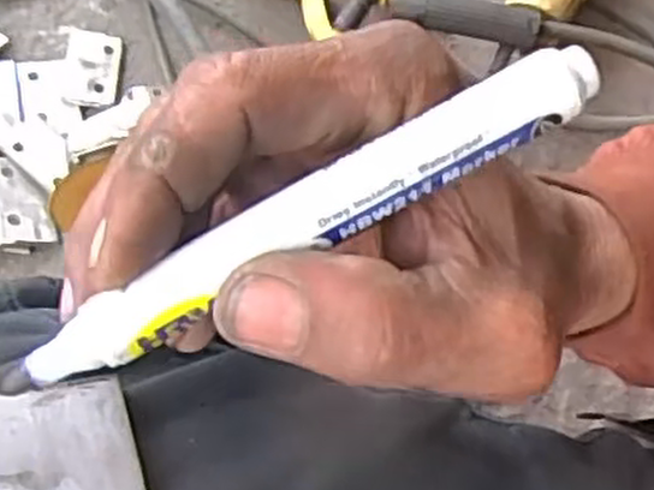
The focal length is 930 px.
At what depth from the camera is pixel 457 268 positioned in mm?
186

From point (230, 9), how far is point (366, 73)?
60.2 centimetres

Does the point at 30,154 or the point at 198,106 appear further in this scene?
the point at 30,154

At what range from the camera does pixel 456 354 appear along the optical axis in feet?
0.584

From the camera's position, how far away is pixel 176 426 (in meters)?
0.226

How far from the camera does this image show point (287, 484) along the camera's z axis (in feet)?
0.752

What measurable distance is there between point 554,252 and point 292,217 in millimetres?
65

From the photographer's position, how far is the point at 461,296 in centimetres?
18.3

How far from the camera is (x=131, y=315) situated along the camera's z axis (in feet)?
0.584

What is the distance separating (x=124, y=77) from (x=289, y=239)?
57.1cm

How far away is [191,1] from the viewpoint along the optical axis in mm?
755

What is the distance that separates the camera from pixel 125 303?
0.585 ft

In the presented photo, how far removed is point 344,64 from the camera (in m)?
0.190

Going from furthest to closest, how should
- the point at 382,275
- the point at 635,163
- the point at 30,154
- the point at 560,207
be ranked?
the point at 30,154 → the point at 635,163 → the point at 560,207 → the point at 382,275

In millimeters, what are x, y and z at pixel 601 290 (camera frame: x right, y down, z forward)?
(71, 12, 240)

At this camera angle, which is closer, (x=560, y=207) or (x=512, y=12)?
(x=560, y=207)

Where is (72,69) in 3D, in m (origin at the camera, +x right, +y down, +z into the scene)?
(-0.193, -0.133, 0.704)

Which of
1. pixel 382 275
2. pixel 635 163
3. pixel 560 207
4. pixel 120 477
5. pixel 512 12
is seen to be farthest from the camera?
pixel 512 12

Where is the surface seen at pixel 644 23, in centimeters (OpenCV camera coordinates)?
(30.0, -20.9, 88.3)

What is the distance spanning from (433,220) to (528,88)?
0.107 ft

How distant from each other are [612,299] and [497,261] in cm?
6.7

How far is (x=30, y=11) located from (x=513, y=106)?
0.625 metres

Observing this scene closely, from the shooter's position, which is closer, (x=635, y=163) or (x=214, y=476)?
(x=214, y=476)
